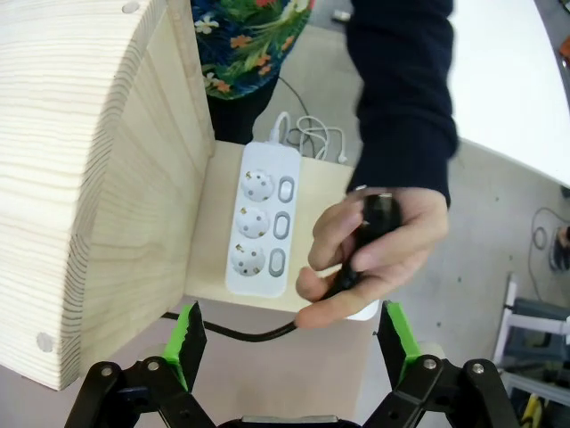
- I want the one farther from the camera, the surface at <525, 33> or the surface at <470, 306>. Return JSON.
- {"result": "surface at <470, 306>"}
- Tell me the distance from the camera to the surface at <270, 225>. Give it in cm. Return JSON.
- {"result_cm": 36}
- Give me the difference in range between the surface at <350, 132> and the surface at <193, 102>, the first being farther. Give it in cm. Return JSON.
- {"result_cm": 118}
